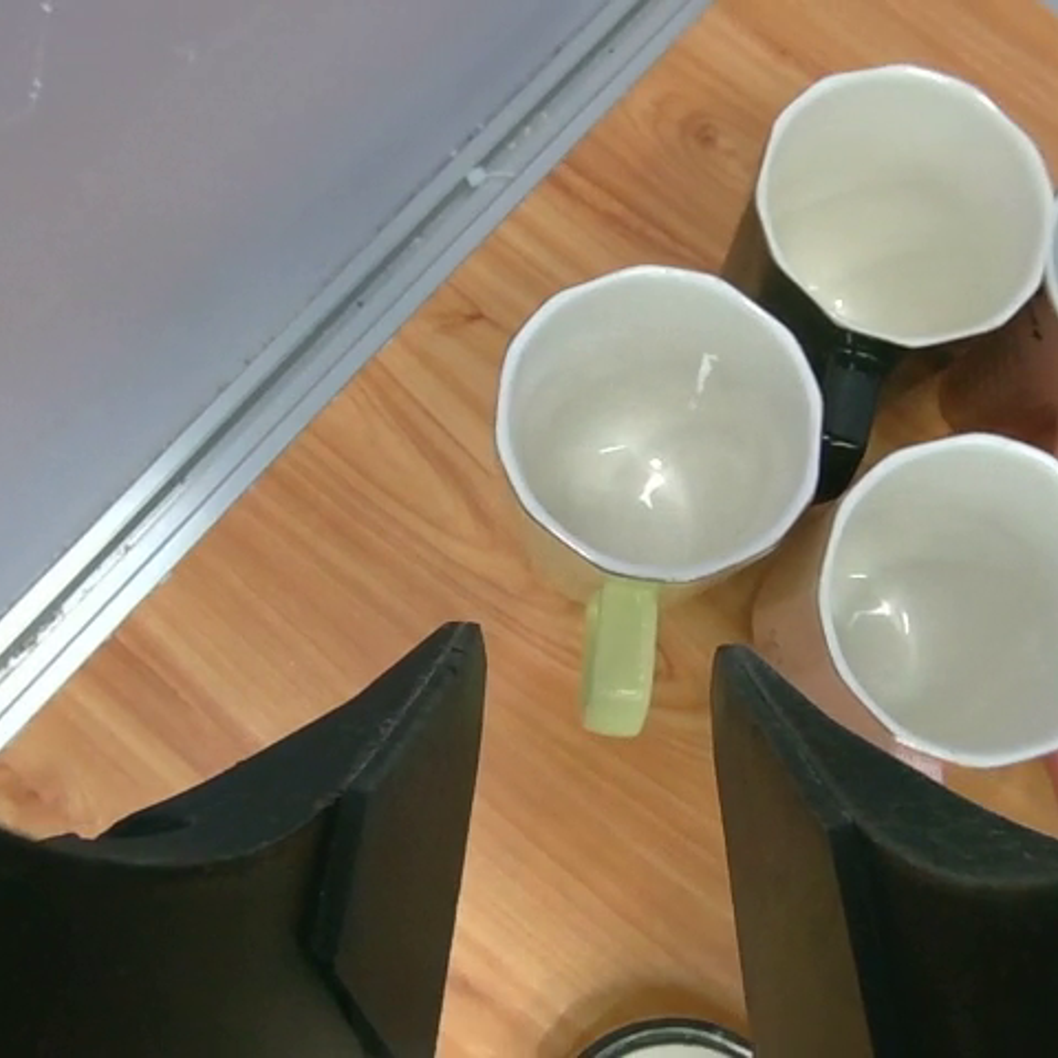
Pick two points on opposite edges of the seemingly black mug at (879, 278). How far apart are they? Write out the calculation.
Real size ≈ 7.0 cm
Opposite edges: (762, 165), (944, 341)
Size in pixels = √((944 − 762)² + (341 − 165)²) = 253 px
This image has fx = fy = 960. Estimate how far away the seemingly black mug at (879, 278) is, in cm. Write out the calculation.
Distance from the camera = focal length × real size / size in pixels = 960 × 7.0 / 253 = 26.6 cm
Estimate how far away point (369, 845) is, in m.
0.083
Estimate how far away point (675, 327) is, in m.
0.251
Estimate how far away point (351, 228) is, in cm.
38.5
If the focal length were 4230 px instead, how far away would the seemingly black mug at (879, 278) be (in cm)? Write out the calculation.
Distance from the camera = focal length × real size / size in pixels = 4230 × 7.0 / 253 = 117.0 cm
